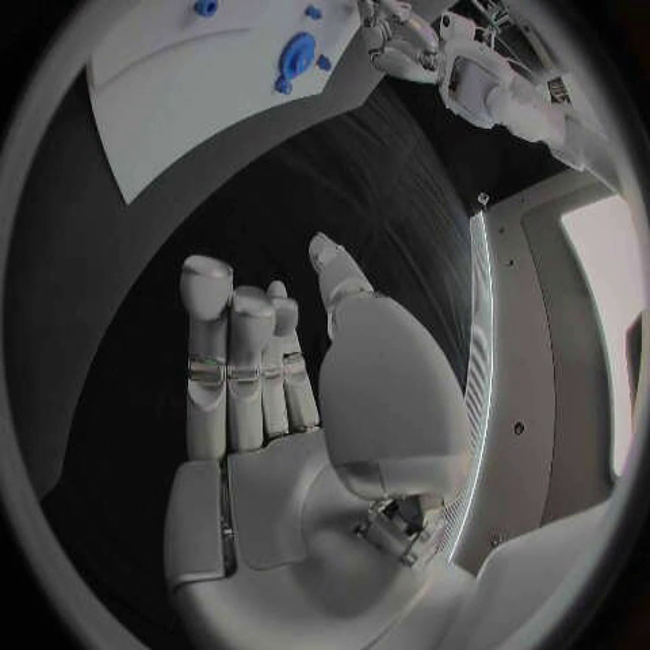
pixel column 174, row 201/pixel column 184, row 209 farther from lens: pixel column 184, row 209
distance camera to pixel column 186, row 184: 18.9cm
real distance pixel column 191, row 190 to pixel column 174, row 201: 3.3cm
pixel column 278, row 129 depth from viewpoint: 28.3cm
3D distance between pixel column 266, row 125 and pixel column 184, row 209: 18.2cm
